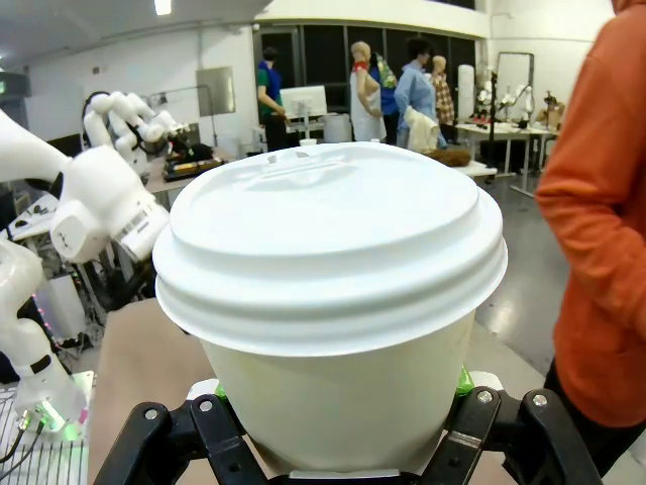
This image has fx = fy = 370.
**Say the depth of the spot at pixel column 221, row 53. (Unit: metres) A rough figure will do. Number only.**
5.3

**Report the depth value at the spot at pixel column 626, row 179. (Unit: metres) A rough figure will do. Number only.**
0.3

**For the log: distance between the spot at pixel column 626, row 179 and the spot at pixel column 94, row 13? (Unit: metres) A rough figure will do. Number only.**
5.1

**From the camera's viewpoint, is the spot at pixel column 485, row 32 closer in than the spot at pixel column 514, row 302? Return a boolean.**
False

**Determine whether the spot at pixel column 94, row 13 is located at a distance greater than 1.6 meters from the camera. Return a boolean.**
True

**depth from camera for the spot at pixel column 232, row 128
(Unit: metres) A rough figure will do. Number only.**
5.9

